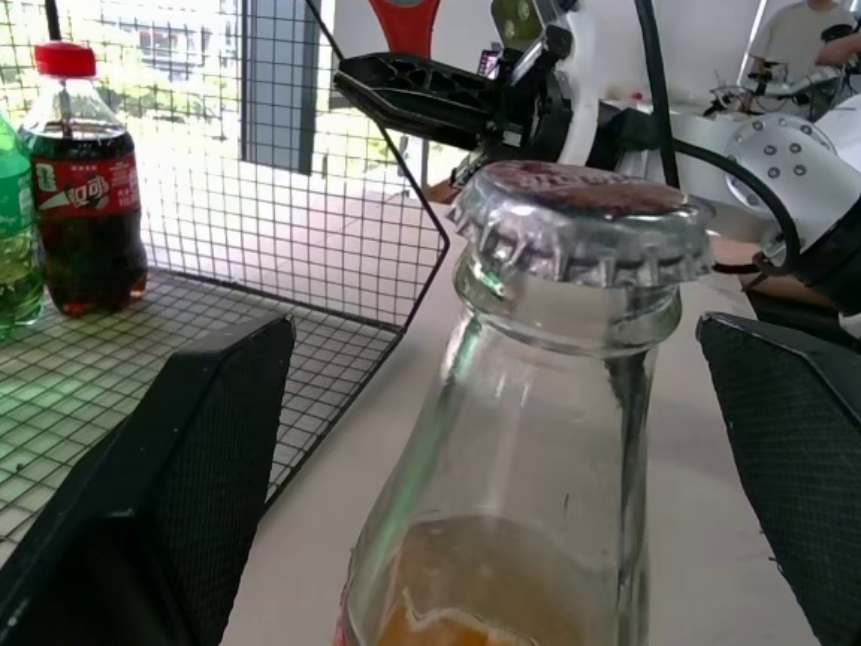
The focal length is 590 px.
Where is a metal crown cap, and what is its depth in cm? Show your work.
Pixel: (562, 223)
Endpoints: (452, 206), (708, 245)
Span in the image = √((708 - 452)² + (245 - 206)²) = 259 px
Real span ≈ 3.7 cm
Depth = focal length × real span / span in the image = 590 × 3.7 / 259 = 8.4 cm
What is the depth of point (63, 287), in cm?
35.5
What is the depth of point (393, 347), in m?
0.365
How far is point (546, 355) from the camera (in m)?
0.076
